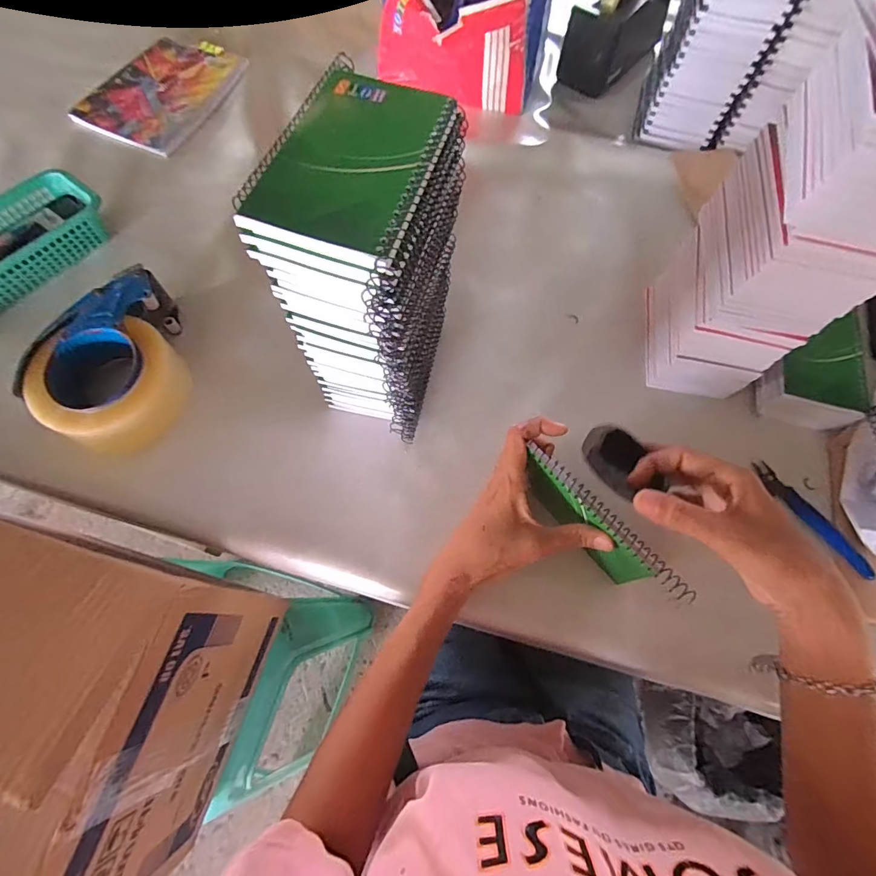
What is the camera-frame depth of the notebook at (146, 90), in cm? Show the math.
Edge pixels: (68, 115), (246, 61)
Physical span across the line of sight: about 25.2 cm
Span in pixels = sqrt((246 - 68)^2 + (115 - 61)^2) = 186 px
Focal length: about 450 px
Depth = focal length * physical span / span in pixels = 450 * 25.2 / 186 = 61.0 cm
